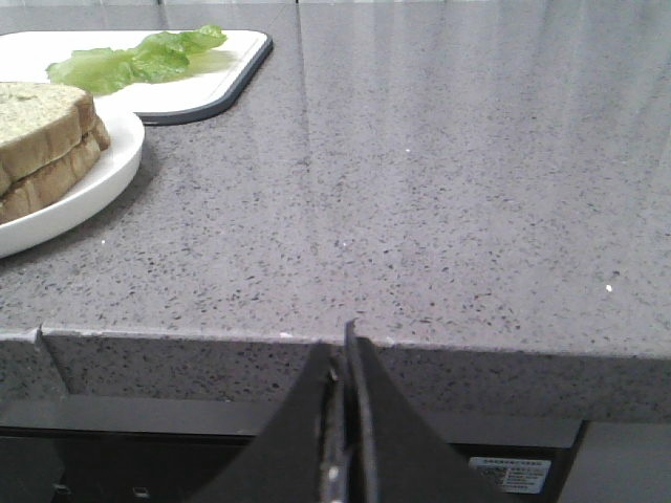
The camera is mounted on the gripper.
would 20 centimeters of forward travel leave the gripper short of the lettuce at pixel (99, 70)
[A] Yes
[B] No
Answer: A
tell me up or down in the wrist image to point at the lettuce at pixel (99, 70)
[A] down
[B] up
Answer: B
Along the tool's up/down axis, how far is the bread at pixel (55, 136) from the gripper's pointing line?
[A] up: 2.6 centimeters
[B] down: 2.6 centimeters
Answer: A
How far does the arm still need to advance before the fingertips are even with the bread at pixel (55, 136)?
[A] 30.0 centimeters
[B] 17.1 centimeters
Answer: B
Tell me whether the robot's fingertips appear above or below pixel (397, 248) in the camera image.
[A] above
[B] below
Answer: B
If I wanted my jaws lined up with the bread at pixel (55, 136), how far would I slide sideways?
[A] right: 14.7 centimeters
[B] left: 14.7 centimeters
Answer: B
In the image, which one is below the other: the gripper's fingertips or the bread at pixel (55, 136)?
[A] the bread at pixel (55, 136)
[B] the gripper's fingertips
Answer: B
